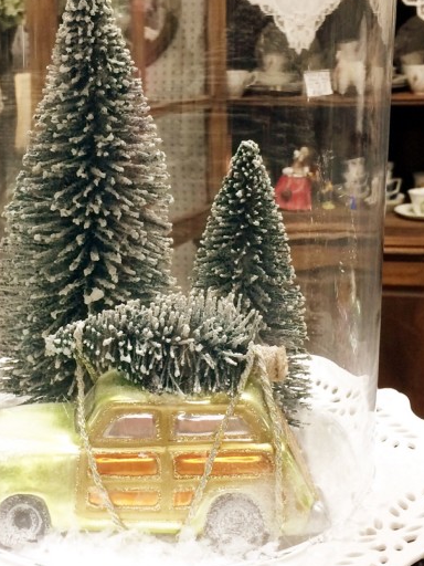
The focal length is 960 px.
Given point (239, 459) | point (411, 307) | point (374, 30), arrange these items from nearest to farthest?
point (239, 459) → point (374, 30) → point (411, 307)

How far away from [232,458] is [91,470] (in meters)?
0.08

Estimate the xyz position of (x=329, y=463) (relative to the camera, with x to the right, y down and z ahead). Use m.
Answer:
(0.08, 0.12, 0.68)

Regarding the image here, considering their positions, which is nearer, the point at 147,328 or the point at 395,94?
the point at 147,328

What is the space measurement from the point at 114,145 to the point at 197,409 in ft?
0.62

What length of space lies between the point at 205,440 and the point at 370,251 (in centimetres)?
27

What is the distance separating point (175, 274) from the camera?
68cm

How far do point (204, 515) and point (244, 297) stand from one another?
167 millimetres

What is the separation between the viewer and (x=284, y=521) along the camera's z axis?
0.59 metres

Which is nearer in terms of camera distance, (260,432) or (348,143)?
(260,432)

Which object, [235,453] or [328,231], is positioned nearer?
[235,453]

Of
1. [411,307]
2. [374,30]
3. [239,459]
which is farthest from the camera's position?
[411,307]

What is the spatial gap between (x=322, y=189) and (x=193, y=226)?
0.37ft

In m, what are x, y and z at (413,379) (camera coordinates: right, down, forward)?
(0.46, 0.22, 2.27)

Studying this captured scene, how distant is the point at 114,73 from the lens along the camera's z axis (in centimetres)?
65

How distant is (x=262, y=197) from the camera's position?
0.69 m

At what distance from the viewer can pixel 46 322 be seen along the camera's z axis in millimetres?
654

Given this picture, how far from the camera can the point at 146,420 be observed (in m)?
0.58

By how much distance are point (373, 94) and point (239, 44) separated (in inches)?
4.6

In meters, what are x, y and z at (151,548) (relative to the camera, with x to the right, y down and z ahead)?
(-0.04, 0.15, 0.57)

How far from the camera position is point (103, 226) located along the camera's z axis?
64 cm

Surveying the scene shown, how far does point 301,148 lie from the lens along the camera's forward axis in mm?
763

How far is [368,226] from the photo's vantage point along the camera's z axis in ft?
2.57
